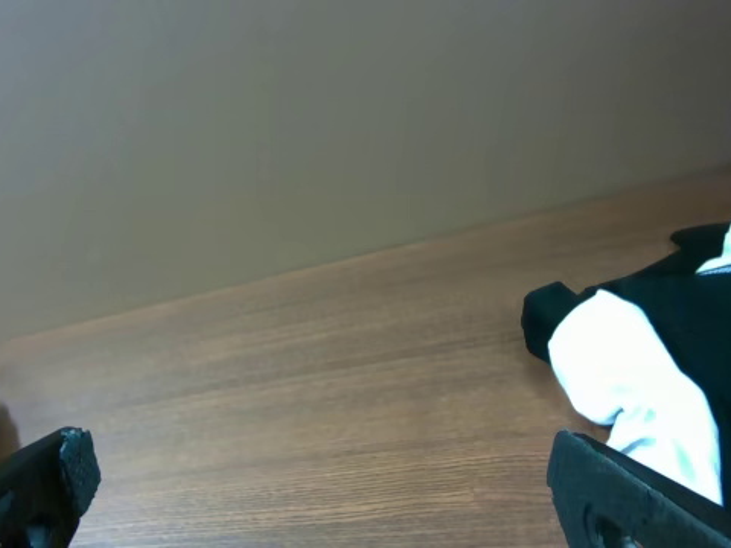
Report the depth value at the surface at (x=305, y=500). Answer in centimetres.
It's 32.0 cm away.
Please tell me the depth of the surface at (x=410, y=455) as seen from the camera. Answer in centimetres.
33.1 cm from the camera.
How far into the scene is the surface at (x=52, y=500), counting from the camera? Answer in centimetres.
Close to 7.8 cm.
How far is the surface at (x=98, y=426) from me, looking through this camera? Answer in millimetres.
Its depth is about 455 mm.
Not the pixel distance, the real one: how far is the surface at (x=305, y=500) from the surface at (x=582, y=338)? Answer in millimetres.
About 209 mm, straight-line.
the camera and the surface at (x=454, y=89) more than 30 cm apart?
Yes
